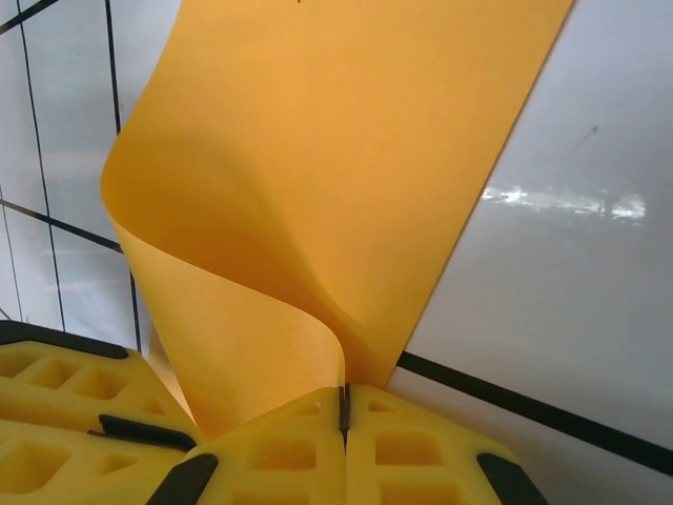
Between the surface at x=507, y=308 and the surface at x=120, y=97, the one that comes first in depth is the surface at x=507, y=308.
Measured from the camera, the surface at x=80, y=138 is 179 mm away.
The difference in camera distance, the surface at x=207, y=128 minus the surface at x=340, y=449, is 49 mm.
Of the two, the surface at x=92, y=64 and the surface at x=272, y=61, the one nearest the camera is the surface at x=272, y=61.
The straight-line distance between the surface at x=272, y=61 and the surface at x=207, y=128 is 29 mm.
The 3D distance between the surface at x=120, y=97 and the surface at x=92, y=64 comes to 26 mm.
The surface at x=507, y=308 and the surface at x=80, y=138 sit about 187 mm from each other.
